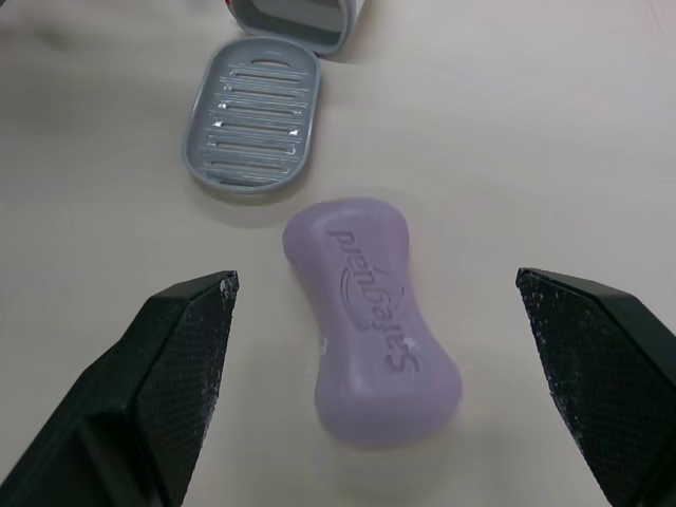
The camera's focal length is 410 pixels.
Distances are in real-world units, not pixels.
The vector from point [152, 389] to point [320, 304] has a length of 91 millimeters.
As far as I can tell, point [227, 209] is 189 millimeters from the camera.
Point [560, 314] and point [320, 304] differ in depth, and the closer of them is point [560, 314].
